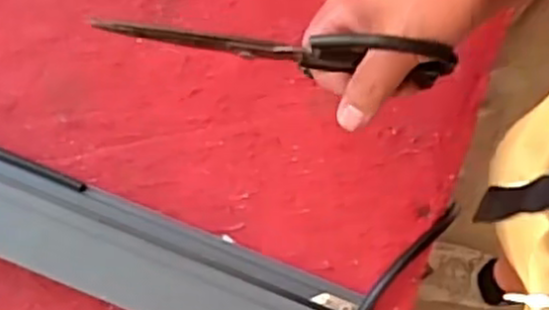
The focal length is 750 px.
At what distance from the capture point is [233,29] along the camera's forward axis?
63.8 cm

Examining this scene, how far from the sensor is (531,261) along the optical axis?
0.627m

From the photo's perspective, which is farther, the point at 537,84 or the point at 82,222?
the point at 537,84

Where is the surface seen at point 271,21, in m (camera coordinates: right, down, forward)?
(-0.002, -0.113, 0.636)

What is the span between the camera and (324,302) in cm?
58.1

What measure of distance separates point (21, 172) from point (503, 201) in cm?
37.0

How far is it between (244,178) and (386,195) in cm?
11.3

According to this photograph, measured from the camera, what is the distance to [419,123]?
0.601 metres

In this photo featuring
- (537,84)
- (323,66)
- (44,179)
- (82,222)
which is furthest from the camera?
(537,84)

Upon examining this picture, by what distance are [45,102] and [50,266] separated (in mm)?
159

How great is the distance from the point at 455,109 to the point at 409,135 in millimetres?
43

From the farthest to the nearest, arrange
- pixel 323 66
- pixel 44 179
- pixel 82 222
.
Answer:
pixel 44 179 > pixel 82 222 > pixel 323 66

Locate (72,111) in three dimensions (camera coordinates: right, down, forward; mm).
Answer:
(-165, -36, 626)

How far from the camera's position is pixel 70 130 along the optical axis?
62.3 centimetres

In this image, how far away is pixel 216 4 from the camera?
63.9 cm

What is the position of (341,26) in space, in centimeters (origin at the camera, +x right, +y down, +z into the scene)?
(4.3, -8.3, 48.1)

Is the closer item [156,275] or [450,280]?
[156,275]

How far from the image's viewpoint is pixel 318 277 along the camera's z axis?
586 mm

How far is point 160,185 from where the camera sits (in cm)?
60.7

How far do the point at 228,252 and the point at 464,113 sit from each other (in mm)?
216

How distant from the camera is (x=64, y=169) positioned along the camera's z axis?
0.617 metres

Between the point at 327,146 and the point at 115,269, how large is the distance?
0.627 feet

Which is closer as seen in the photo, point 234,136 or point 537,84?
point 234,136
